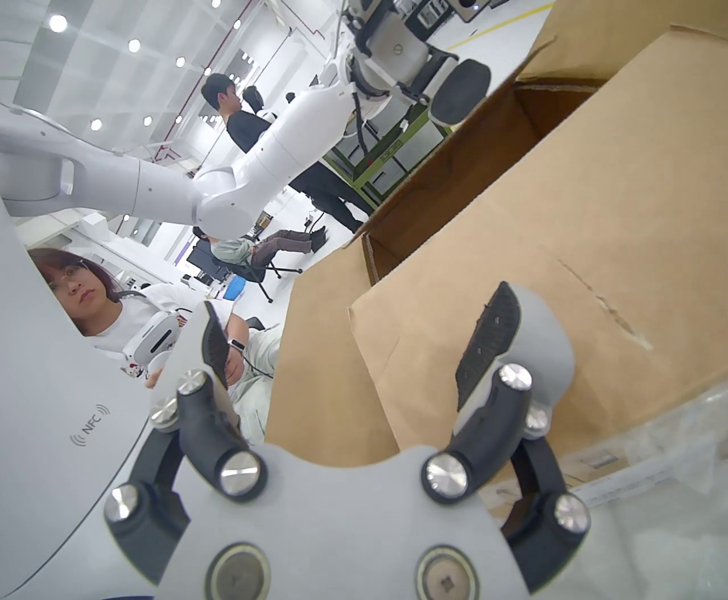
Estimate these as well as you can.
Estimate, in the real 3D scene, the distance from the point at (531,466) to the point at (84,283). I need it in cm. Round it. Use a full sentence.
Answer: A straight line from the point at (531,466) to the point at (84,283) would be 90 centimetres long.
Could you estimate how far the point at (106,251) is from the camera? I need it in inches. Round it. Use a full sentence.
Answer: The distance from the camera to the point at (106,251) is 158 inches.
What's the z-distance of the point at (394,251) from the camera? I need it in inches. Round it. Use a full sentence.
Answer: Looking through the camera, the point at (394,251) is about 15 inches away.
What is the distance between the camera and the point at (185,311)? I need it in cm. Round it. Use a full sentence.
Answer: The point at (185,311) sits 80 centimetres from the camera.
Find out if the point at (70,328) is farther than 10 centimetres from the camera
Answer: yep
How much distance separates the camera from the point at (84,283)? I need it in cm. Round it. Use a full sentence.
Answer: In camera coordinates, the point at (84,283) has a depth of 64 centimetres.
